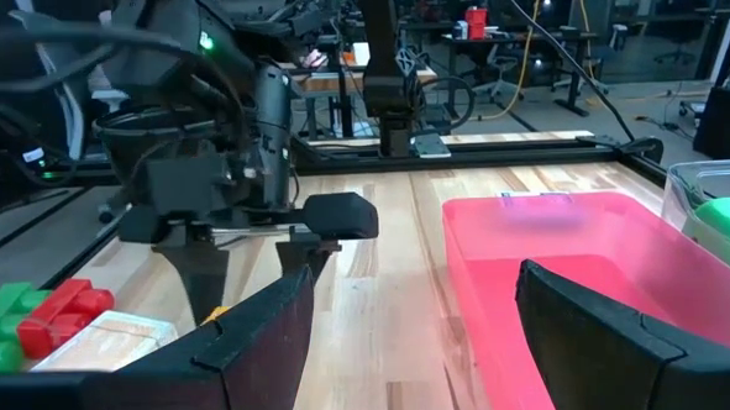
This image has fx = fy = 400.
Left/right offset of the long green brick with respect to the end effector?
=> 12.5 in left
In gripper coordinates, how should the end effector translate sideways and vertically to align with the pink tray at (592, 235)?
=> 7.8 in right and 4.1 in down
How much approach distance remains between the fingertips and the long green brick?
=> 7.5 in
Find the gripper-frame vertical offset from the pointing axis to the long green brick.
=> 4.8 in down
